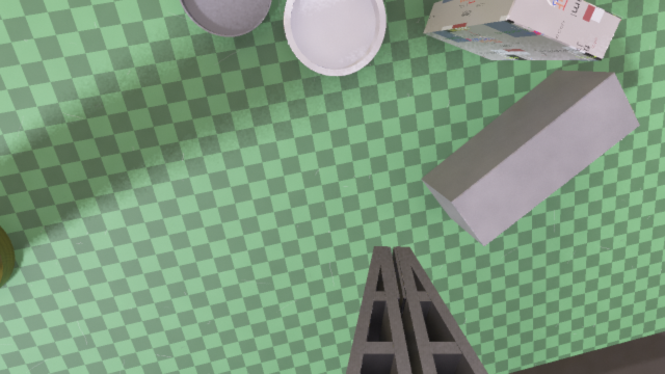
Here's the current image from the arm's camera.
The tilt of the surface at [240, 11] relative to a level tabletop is 0°.
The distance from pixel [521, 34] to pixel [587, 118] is 0.119 m.
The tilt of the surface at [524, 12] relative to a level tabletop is 0°.
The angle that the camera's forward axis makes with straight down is 20°.
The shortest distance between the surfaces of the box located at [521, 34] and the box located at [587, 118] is 0.047 m.
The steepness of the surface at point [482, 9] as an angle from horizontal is 90°.
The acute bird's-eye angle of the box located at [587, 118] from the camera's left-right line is 39°.
